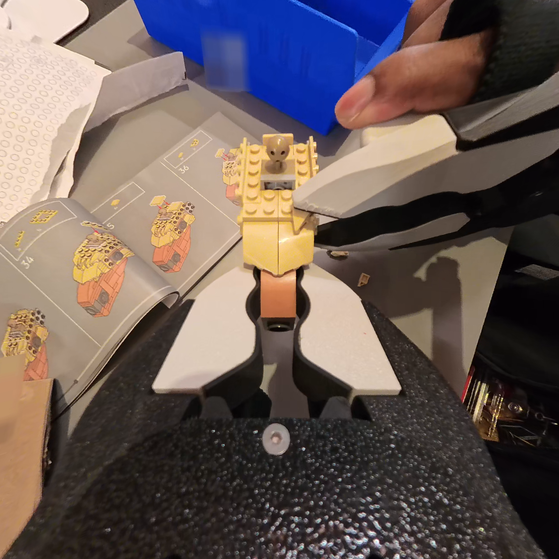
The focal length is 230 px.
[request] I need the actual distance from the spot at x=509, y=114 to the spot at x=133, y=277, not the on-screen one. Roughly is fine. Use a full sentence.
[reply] As the crow flies, the spot at x=509, y=114 to the spot at x=133, y=277 is 22 centimeters.
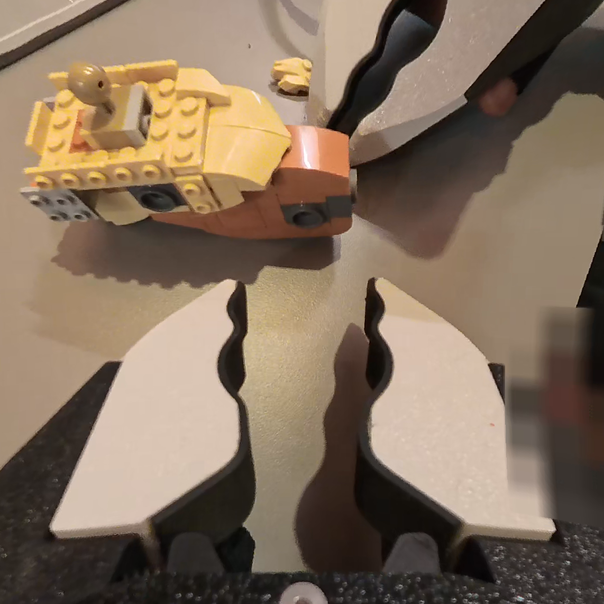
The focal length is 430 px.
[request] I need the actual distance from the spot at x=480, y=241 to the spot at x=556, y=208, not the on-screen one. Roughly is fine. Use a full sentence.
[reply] As the crow flies, the spot at x=480, y=241 to the spot at x=556, y=208 is 5 centimeters.
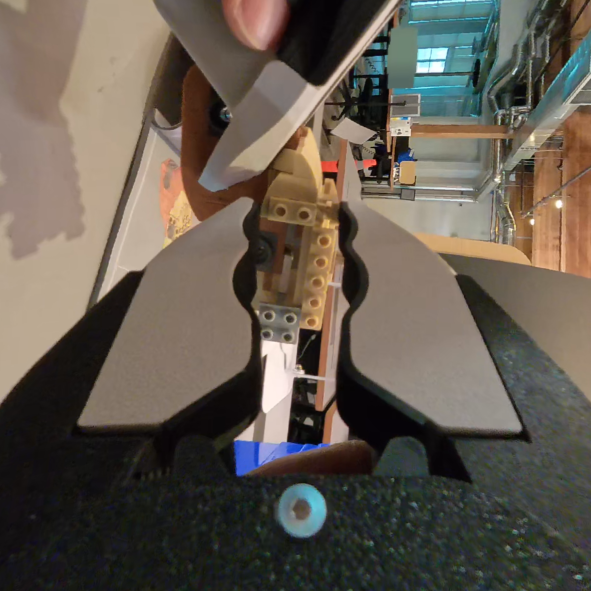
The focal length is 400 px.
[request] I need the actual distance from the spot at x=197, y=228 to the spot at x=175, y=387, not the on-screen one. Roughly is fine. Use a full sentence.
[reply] As the crow flies, the spot at x=197, y=228 to the spot at x=175, y=387 is 5 centimeters.
